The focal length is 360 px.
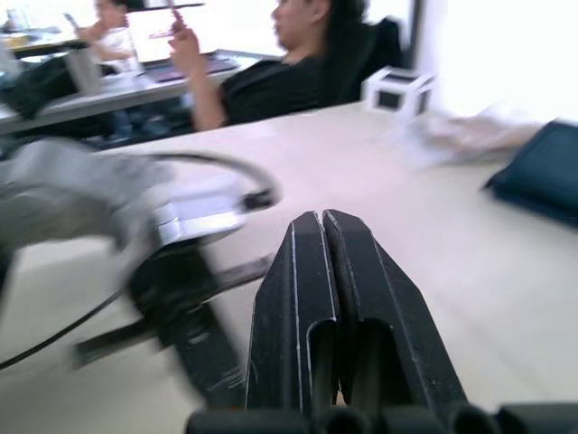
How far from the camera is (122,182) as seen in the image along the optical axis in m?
0.232

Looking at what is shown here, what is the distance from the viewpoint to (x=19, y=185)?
209mm

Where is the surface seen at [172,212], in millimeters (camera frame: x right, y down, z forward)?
(-64, -1, 200)

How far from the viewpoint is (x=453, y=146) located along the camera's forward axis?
1.750 feet

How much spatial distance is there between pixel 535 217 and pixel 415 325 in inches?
17.56

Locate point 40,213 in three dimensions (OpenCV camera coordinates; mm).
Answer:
(-150, 1, 215)

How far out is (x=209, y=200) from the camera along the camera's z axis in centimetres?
20.5

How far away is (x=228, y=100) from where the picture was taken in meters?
0.927

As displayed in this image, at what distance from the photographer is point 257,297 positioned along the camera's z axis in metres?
0.071

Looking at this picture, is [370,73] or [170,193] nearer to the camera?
[170,193]

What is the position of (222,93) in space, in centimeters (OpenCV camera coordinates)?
(-17.0, -31.5, 93.6)

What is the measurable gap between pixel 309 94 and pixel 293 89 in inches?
1.81

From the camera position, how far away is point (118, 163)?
0.242 metres

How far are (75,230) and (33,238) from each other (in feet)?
0.079

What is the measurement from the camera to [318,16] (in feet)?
2.967

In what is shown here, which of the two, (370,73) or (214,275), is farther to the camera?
(370,73)

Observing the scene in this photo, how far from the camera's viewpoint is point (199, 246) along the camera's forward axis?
212mm

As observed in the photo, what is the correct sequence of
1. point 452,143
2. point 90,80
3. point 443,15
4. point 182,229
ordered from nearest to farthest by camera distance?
1. point 182,229
2. point 452,143
3. point 443,15
4. point 90,80

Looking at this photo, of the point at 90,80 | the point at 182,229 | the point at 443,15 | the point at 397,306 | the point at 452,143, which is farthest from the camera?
the point at 90,80

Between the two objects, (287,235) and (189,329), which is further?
(189,329)

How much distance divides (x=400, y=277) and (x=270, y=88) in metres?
0.892

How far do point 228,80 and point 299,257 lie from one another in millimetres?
941

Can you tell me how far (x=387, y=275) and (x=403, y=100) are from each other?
0.707 metres
